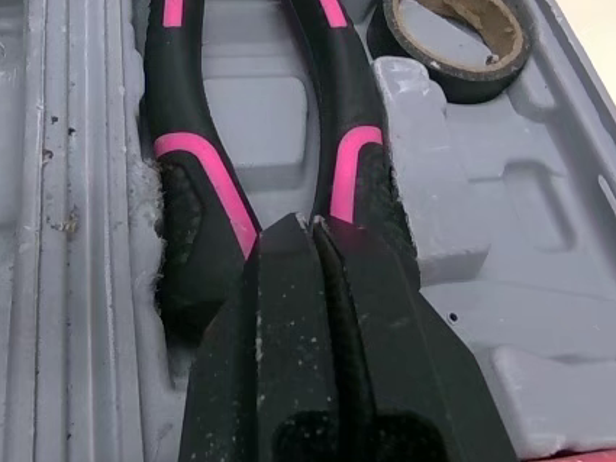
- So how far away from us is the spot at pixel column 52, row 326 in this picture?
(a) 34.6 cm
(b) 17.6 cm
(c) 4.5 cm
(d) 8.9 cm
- d
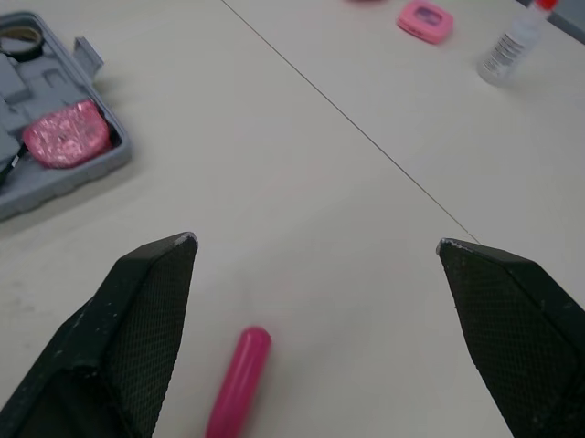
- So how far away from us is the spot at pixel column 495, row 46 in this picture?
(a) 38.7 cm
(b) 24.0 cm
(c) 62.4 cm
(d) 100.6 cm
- a
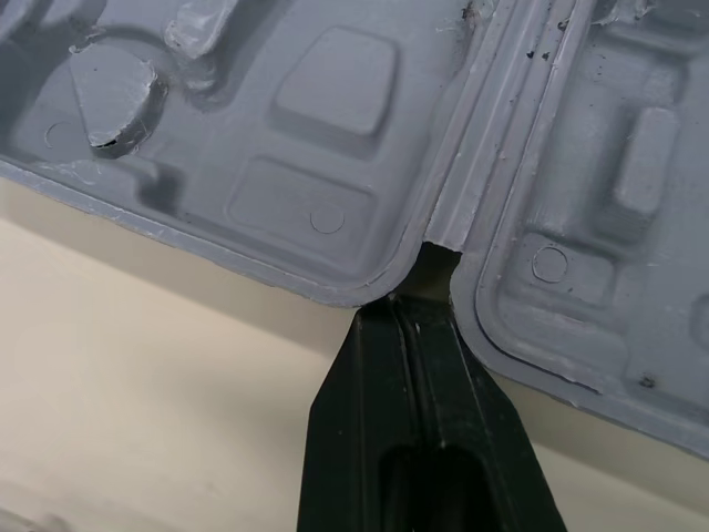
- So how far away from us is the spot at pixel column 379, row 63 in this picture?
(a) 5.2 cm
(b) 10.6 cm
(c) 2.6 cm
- b
